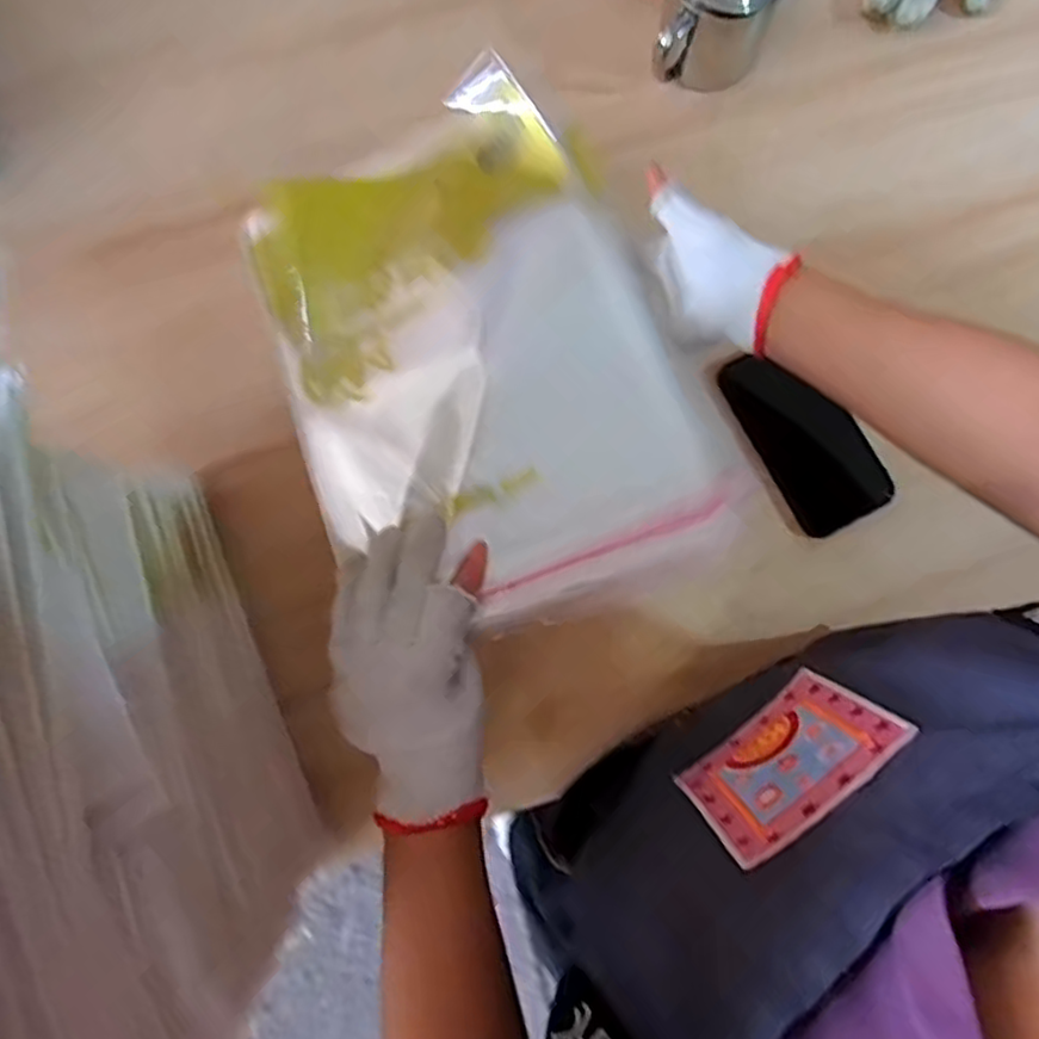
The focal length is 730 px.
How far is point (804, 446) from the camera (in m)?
0.56
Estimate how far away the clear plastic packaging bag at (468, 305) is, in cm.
45.9
